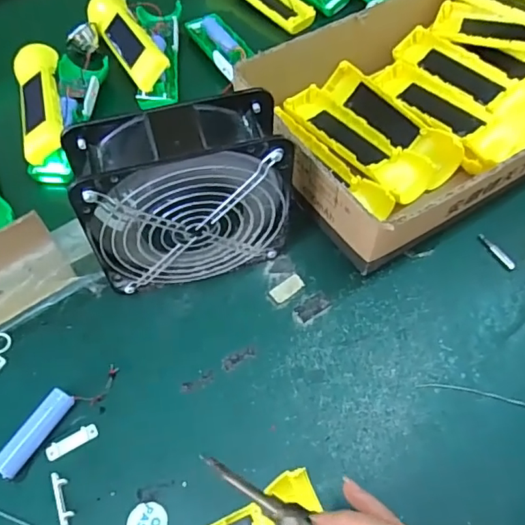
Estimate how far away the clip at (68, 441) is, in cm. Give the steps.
Opposite edges: (46, 456), (97, 428)
Real size ≈ 4.3 cm
Size in pixels = √((97 - 46)² + (456 - 428)²) = 58 px
Focal length ≈ 530 px
Depth = focal length × real size / size in pixels = 530 × 4.3 / 58 = 39.3 cm
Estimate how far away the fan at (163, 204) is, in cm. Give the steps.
Opposite edges: (67, 196), (294, 149)
Real size ≈ 17.9 cm
Size in pixels = √((294 - 67)² + (196 - 149)²) = 232 px
Depth = focal length × real size / size in pixels = 530 × 17.9 / 232 = 40.9 cm
